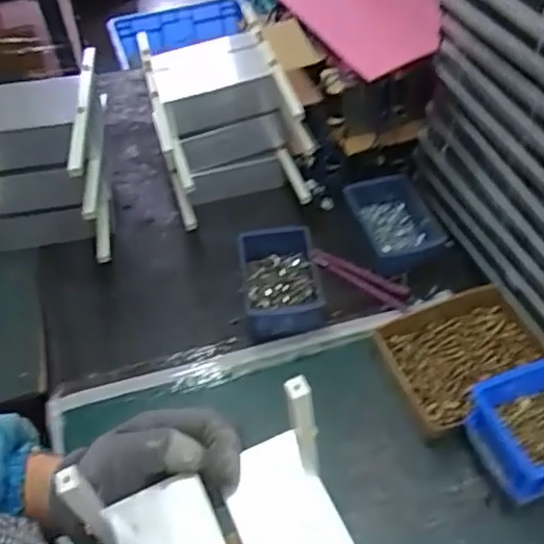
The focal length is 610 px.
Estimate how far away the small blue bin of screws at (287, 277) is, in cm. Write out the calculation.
Edge pixels: (269, 229), (288, 336)
Physical size ≈ 13.7 cm
Apparent size = √((288 - 269)² + (336 - 229)²) = 109 px
Depth = focal length · physical size / apparent size = 610 · 13.7 / 109 = 76.7 cm
